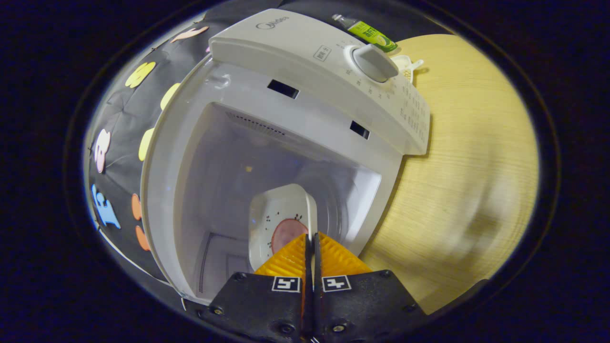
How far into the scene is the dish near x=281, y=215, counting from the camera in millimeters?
182

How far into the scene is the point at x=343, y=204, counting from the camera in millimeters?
190

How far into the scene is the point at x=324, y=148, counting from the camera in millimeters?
127

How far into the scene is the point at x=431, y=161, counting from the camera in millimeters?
140

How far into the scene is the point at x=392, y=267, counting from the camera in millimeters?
129

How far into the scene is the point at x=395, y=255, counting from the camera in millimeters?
136

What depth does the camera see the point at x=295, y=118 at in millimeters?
108

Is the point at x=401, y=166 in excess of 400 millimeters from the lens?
no

